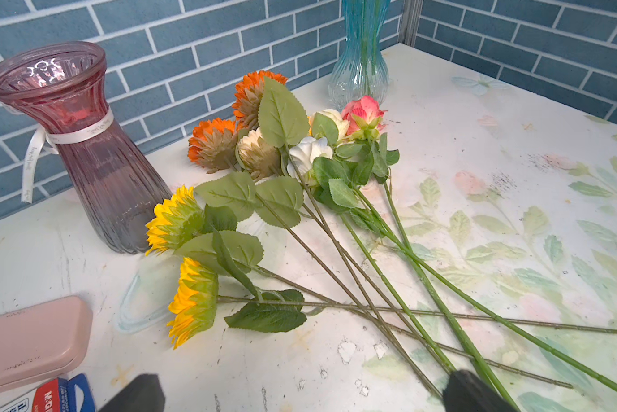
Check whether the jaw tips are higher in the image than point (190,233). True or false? False.
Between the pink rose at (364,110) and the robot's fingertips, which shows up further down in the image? The robot's fingertips are further down in the image.
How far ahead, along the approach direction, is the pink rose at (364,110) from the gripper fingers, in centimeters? 43.2 cm along the approach axis.
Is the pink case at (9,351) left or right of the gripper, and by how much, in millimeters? Looks like 289 mm left.
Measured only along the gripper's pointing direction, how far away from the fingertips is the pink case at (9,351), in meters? Something like 0.141 m.
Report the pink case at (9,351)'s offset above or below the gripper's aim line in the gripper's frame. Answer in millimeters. Shift 164 mm down.
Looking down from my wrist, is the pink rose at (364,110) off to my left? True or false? False
